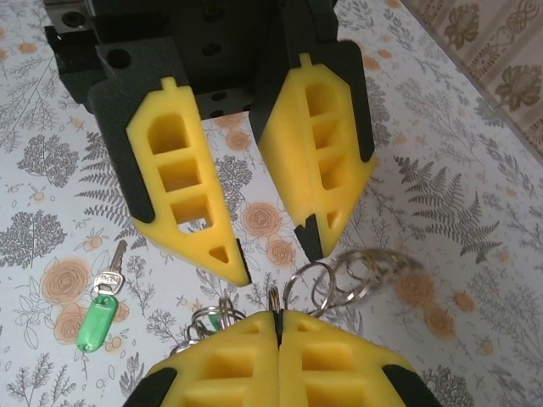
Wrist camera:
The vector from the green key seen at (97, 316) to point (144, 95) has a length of 26.8cm.
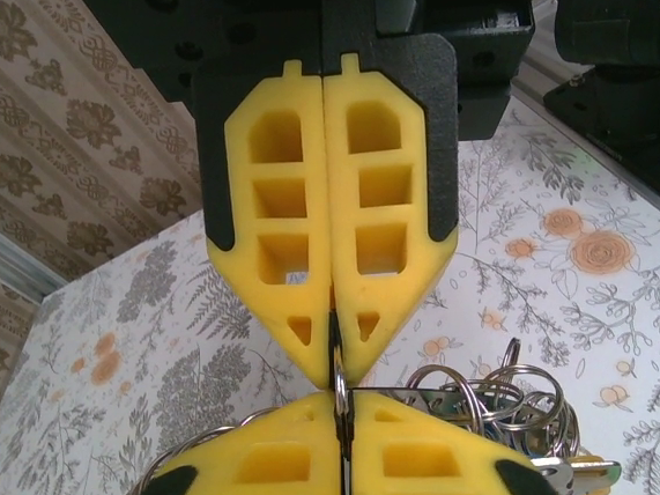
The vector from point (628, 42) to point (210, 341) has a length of 42.0cm.
